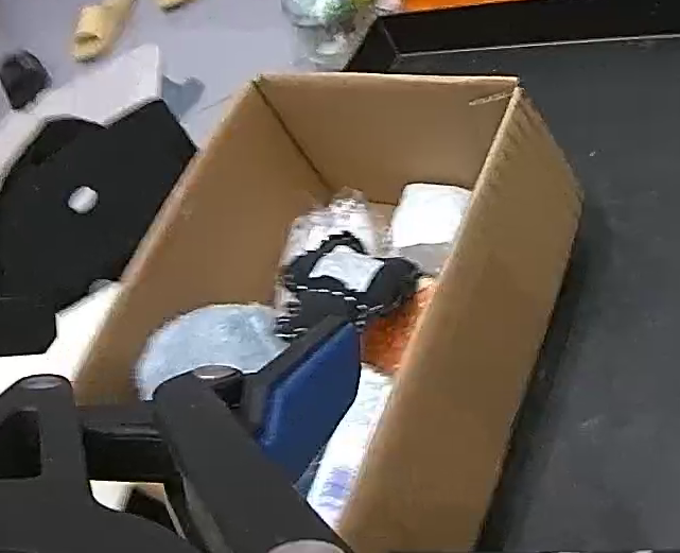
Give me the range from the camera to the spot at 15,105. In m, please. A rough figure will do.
1.76 metres

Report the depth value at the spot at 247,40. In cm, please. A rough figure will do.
152 centimetres

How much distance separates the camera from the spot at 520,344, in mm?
310 millimetres

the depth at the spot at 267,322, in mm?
328 millimetres

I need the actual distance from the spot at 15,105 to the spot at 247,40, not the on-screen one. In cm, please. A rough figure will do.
66 centimetres

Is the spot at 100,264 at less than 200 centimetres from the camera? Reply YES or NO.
YES

